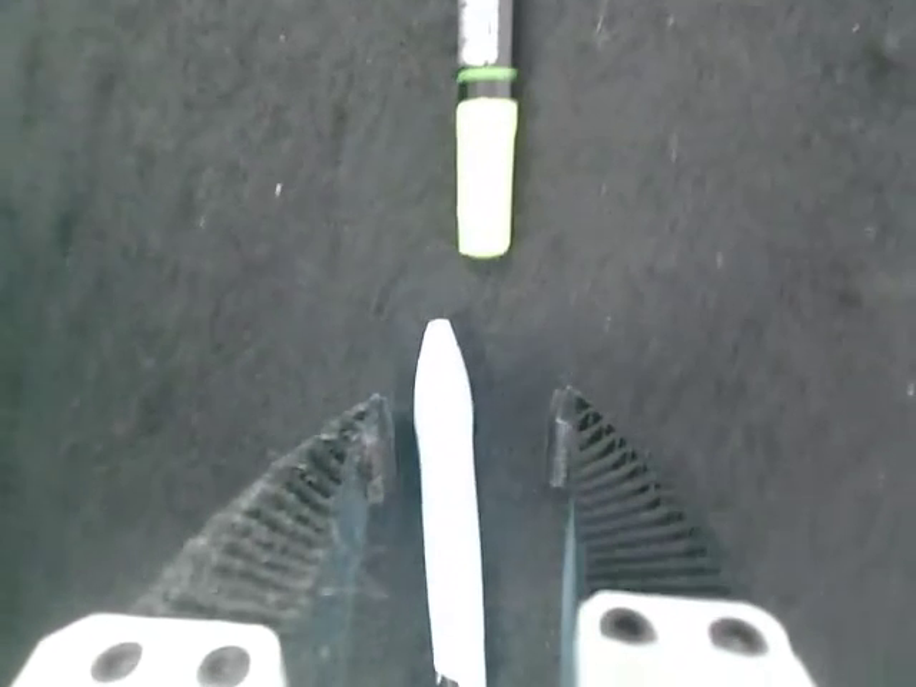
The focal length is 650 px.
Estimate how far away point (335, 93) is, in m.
0.12
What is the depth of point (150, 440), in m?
0.13
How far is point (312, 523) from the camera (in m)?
0.10
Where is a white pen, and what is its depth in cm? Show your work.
Position in the image: (445, 500)
Edge pixels: (421, 505), (477, 502)
Size in pixels = sqrt((477 - 421)^2 + (505 - 502)^2) = 56 px
True size ≈ 1.1 cm
Distance from the camera = focal length * true size / size in pixels = 650 * 1.1 / 56 = 12.8 cm
